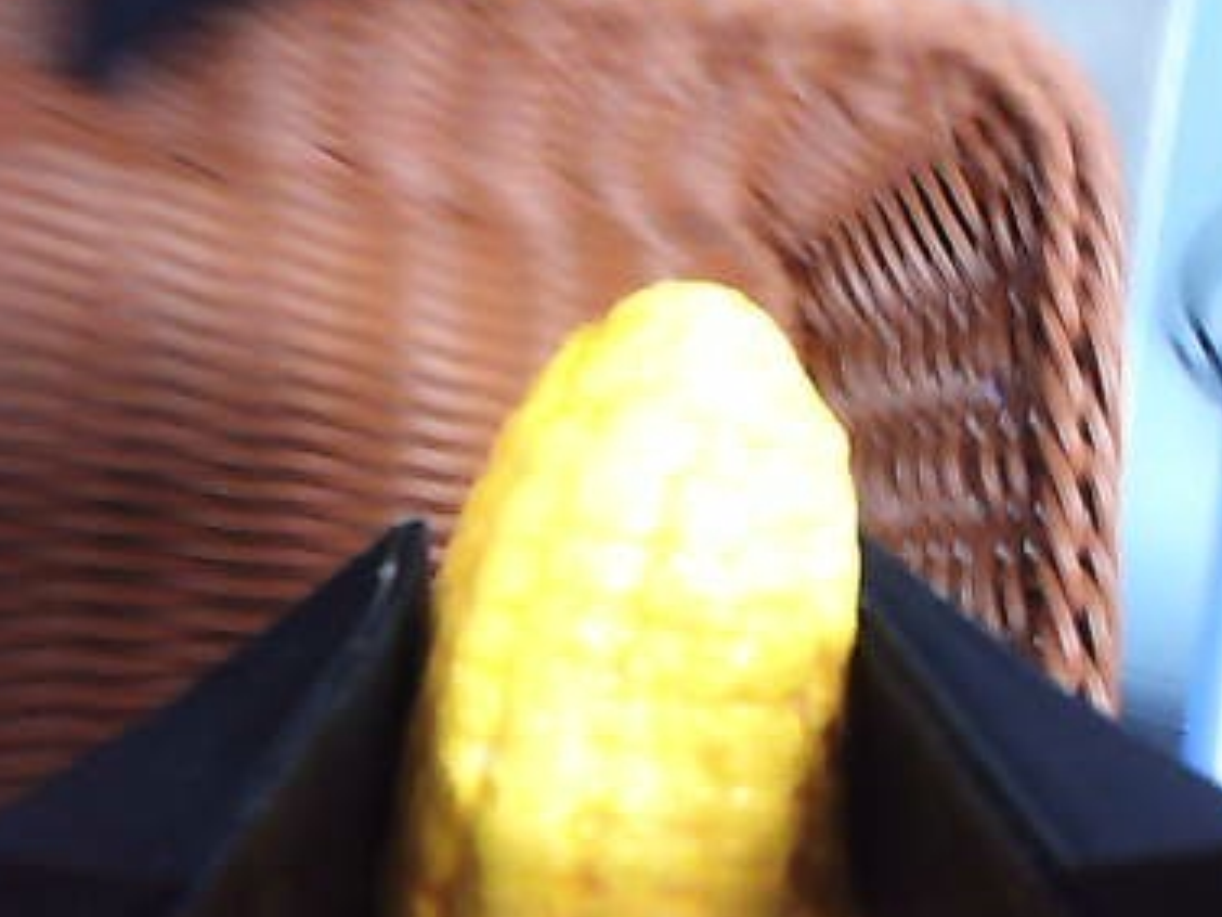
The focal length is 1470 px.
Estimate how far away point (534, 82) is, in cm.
26.1
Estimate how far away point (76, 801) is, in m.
0.084
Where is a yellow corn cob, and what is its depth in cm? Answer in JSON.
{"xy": [615, 866], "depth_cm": 9.3}
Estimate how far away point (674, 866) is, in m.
0.094
